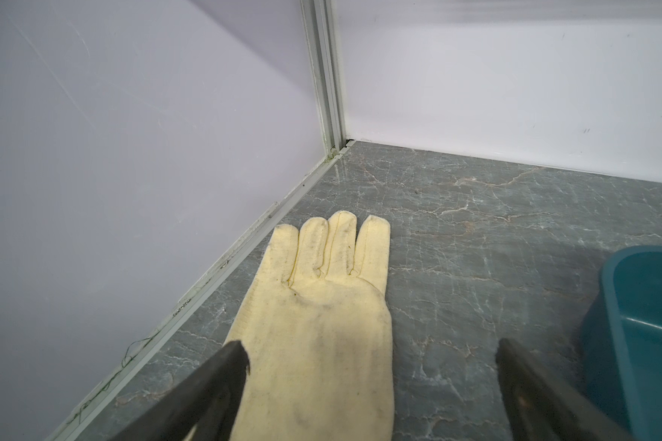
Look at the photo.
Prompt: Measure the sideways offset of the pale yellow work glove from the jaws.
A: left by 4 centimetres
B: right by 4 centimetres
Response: A

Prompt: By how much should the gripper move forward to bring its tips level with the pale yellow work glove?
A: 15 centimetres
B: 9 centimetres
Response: B

